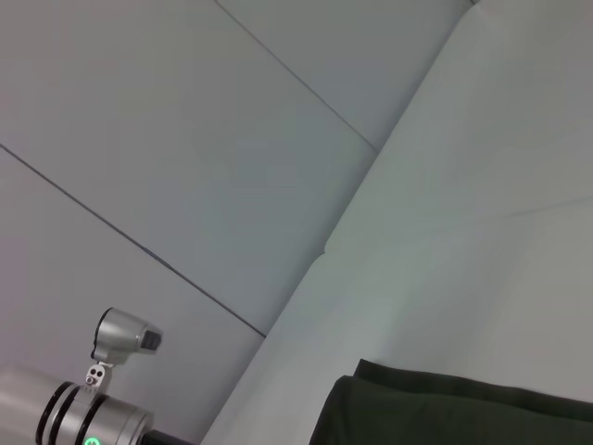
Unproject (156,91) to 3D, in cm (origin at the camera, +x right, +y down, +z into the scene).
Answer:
(-21.8, -20.1, 84.7)

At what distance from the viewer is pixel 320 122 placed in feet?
3.143

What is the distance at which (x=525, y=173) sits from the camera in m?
0.561

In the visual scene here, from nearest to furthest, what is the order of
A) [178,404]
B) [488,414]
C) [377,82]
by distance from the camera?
[488,414] → [178,404] → [377,82]

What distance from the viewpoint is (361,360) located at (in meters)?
0.558

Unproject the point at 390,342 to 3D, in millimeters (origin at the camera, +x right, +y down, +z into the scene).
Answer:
(88, 117, 558)

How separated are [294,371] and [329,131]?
44.0cm

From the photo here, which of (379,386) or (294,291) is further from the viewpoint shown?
(294,291)

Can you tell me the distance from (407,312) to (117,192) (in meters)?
0.458

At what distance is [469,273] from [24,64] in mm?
647

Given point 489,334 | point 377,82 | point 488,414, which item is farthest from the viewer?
point 377,82

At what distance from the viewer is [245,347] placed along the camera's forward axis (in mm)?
847

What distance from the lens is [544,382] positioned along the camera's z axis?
37.8cm

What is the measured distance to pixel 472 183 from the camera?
639mm

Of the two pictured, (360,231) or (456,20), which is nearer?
(360,231)

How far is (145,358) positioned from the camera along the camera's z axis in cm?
78.6

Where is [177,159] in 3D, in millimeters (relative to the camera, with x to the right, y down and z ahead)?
(-187, -98, 847)

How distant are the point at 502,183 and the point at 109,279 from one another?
0.526 m

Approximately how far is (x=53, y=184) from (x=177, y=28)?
30.6 centimetres

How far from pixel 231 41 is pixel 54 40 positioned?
262 millimetres

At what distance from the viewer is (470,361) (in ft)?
1.472

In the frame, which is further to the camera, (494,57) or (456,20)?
(456,20)

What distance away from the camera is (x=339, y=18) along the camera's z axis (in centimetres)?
99.5
